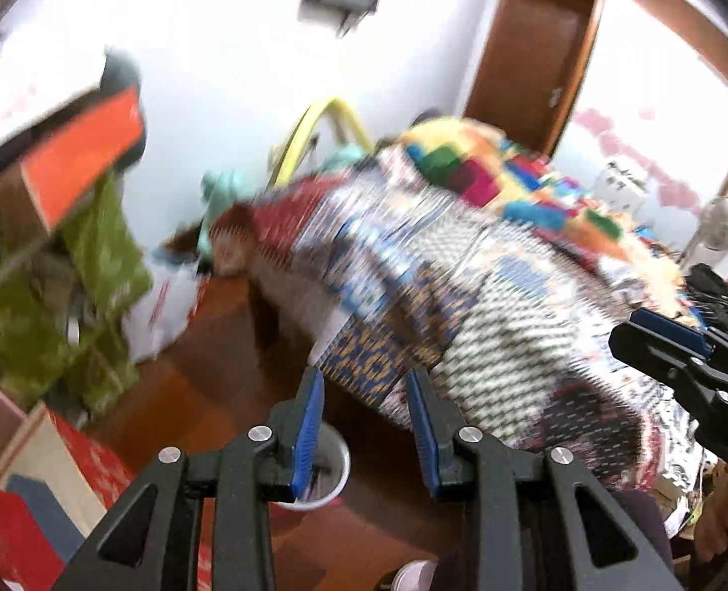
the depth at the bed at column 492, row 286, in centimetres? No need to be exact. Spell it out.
Fifty centimetres
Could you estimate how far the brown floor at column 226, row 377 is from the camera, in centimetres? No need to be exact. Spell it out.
Seventy-seven centimetres
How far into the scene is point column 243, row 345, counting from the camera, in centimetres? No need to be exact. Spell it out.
Eighty-five centimetres
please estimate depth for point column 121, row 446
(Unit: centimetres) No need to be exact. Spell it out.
Fifty-five centimetres
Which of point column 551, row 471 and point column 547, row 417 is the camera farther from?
Point column 547, row 417
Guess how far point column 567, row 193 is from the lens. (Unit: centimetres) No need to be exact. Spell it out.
One hundred centimetres
